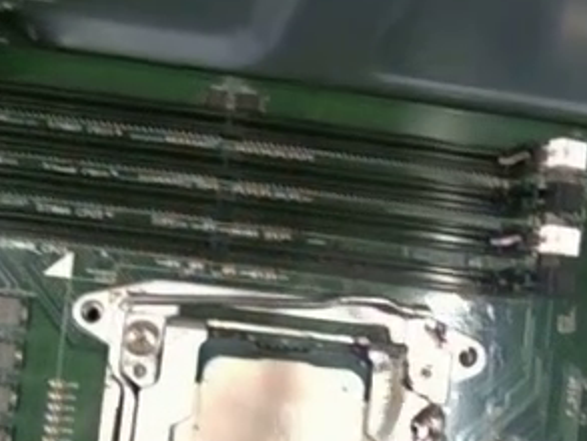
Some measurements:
point (21, 305) distance to camera ... 0.184 meters
true distance the socket @ (143, 351) to point (443, 37) ... 0.097 meters
point (469, 159) vs point (367, 11) farther ... Point (469, 159)
the socket @ (143, 351) depth ... 0.185 meters
range point (257, 37) to point (379, 149) ... 0.042 meters
point (257, 37) depth (from camera) ... 0.192 meters
camera range to point (379, 149) ... 0.208 meters
